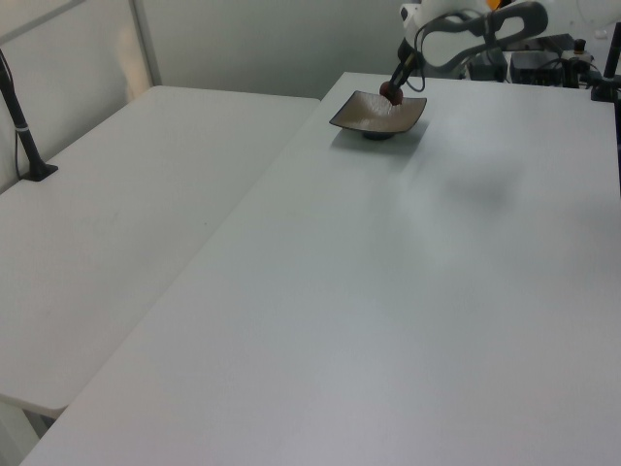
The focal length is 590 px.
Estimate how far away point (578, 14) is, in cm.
99.7
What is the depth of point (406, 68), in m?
1.357
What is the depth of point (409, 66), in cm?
135.0
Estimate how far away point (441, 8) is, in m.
1.205
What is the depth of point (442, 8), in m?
1.204
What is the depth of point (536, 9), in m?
1.015
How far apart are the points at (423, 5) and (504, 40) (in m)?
0.236
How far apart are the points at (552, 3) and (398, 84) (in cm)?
41.9
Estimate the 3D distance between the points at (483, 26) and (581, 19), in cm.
16.4
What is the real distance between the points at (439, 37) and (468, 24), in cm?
6.2
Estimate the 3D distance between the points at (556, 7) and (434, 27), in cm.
22.9
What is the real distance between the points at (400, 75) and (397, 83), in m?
0.019
